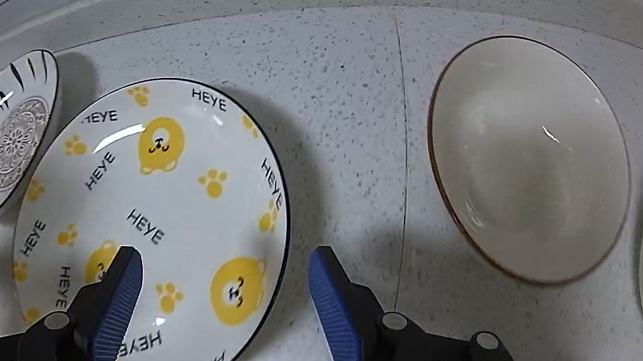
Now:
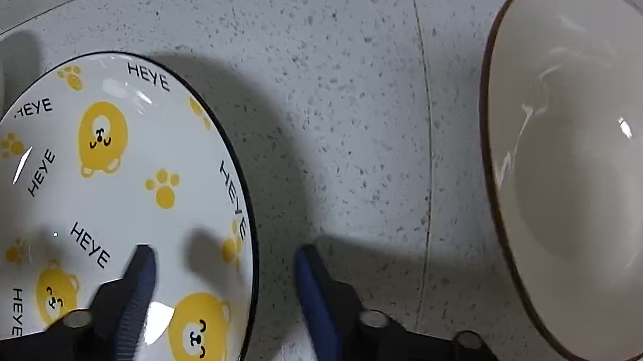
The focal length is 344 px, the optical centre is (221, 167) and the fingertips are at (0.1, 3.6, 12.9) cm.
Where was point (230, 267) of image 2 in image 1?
[266, 233]
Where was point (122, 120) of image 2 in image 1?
[181, 131]
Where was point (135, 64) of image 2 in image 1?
[198, 90]
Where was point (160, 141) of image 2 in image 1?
[213, 148]
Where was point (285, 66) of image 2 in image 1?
[306, 101]
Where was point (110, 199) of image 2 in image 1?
[166, 191]
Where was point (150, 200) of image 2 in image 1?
[201, 192]
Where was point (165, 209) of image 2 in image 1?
[213, 198]
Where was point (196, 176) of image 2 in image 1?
[241, 174]
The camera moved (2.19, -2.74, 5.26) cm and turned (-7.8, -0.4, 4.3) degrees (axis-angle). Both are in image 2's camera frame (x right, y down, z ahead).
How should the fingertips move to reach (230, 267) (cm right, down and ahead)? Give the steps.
Same point in image 1: (266, 233)
Lens distortion: small
With the camera's turn undone = (266, 233) rotated by (7.8, 0.4, -4.3) degrees = (271, 182)
Disparity in y = 182 - 267 = -85 px
Pixels from centre = 182 - 167 = 15 px
Depth = (focal length * move down - pixels from centre * move ahead) / disparity = (344 * (-2.74) - 15 * 5.26) / (-85) = (-942.56 - 78.9) / (-85) = -1021.46 / (-85) = 12.0 cm
Right of the camera = (x - centre x) * depth / focal length = (230 - 221) * 12.0 / 344 = 0.3 cm
Down from the camera = (y - centre y) * depth / focal length = (267 - 167) * 12.0 / 344 = 3.5 cm
From the fingertips = (right, down, depth) - fingertips = (0.3, 3.5, 12.0) - (0.1, 3.6, 12.9) = (0.2, -0.1, -0.9) cm
Is that point where the fingertips would close? yes
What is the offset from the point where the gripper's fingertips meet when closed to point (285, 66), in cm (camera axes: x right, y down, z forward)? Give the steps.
Same point in image 1: (306, 101)
Lens distortion: too large to triangulate
Depth ≈ 14.7 cm
Right of the camera ≈ 2.9 cm
Down from the camera ≈ -4.5 cm
From the fingertips = (right, down, depth) - fingertips = (2.9, -4.5, 14.7) - (0.1, 3.6, 12.9) = (2.8, -8.1, 1.8) cm
Is that point where the fingertips would close? no
